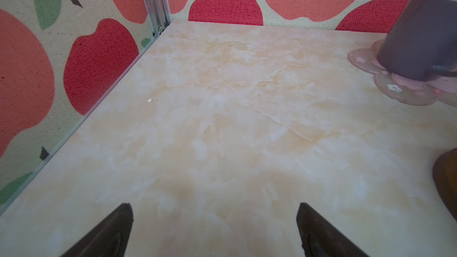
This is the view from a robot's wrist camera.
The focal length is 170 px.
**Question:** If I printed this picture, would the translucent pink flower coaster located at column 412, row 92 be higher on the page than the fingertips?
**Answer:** Yes.

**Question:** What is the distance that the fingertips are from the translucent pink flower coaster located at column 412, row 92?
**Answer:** 29.8 centimetres.

